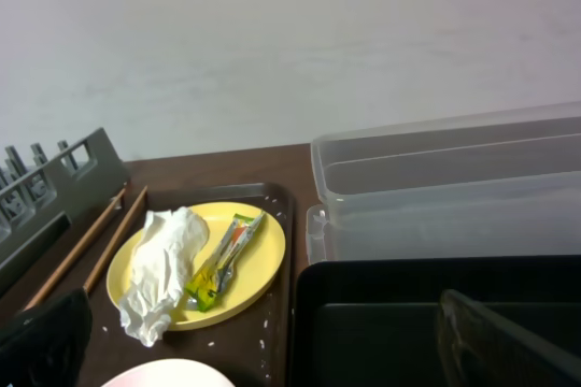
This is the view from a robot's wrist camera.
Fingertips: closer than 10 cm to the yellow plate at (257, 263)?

no

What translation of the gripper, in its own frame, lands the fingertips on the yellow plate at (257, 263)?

left: 0.2 cm, down: 13.9 cm, forward: 21.5 cm

